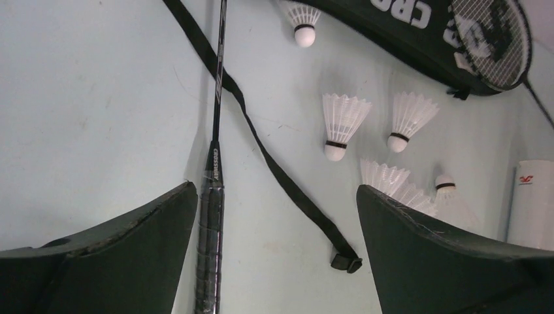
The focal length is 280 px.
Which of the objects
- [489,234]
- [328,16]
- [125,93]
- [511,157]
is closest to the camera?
[125,93]

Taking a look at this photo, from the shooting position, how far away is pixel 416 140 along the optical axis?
43.0 centimetres

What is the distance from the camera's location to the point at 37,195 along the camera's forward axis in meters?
0.246

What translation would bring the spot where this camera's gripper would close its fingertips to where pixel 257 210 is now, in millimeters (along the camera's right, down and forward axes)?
(-22, 42, 172)

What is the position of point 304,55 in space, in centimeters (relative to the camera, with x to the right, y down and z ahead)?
(3.3, -13.4, 36.9)

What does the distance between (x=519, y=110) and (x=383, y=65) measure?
34.1cm

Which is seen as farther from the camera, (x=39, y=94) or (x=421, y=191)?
(x=421, y=191)

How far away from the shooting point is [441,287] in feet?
0.239

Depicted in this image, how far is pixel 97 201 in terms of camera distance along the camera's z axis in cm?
26.2

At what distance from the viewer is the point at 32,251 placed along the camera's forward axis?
0.212 ft

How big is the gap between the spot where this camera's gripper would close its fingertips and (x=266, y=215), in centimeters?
18.2

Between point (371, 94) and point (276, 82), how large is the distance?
0.490 feet

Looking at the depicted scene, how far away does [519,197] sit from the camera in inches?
19.73

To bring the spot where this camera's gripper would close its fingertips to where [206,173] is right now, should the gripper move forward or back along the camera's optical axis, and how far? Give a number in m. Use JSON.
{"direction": "forward", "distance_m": 0.146}

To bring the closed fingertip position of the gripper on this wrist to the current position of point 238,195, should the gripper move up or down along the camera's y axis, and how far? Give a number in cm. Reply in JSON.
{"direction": "down", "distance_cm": 2.4}

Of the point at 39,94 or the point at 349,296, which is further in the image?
the point at 349,296

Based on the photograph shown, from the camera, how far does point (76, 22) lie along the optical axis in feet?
0.898

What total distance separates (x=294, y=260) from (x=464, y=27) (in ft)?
1.624

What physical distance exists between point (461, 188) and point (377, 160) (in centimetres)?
17.8

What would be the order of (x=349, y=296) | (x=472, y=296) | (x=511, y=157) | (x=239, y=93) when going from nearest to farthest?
(x=472, y=296)
(x=239, y=93)
(x=349, y=296)
(x=511, y=157)

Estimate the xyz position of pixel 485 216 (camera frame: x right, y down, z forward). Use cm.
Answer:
(35.1, 10.0, 47.2)

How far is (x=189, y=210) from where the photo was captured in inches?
5.52

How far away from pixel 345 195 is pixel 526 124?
45.6cm

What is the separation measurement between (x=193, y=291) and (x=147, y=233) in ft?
0.721

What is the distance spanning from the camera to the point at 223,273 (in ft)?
0.978

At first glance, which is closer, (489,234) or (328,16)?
(328,16)

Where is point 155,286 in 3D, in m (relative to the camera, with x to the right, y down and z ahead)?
(-0.045, 0.047, 0.102)
